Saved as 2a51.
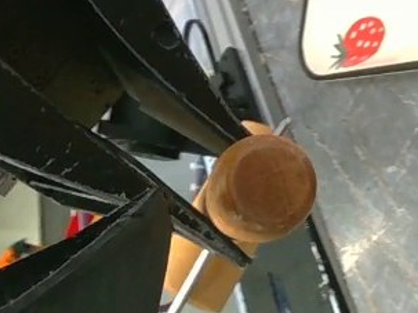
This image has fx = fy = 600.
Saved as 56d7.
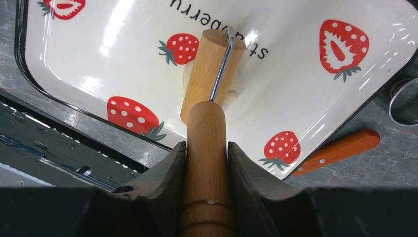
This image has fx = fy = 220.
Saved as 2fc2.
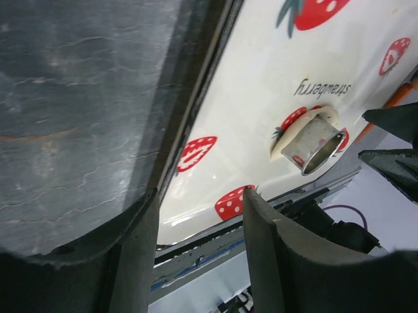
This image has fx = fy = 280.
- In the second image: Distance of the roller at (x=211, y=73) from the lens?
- 19.1 centimetres
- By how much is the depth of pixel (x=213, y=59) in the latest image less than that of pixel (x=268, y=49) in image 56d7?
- 8.0 centimetres
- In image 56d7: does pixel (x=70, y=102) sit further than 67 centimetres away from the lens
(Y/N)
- N
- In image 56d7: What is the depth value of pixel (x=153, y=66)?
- 24.8 centimetres
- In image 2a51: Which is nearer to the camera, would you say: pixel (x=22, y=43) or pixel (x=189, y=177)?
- pixel (x=22, y=43)
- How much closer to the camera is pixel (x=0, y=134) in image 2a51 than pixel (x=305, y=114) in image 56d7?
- 11.2 centimetres
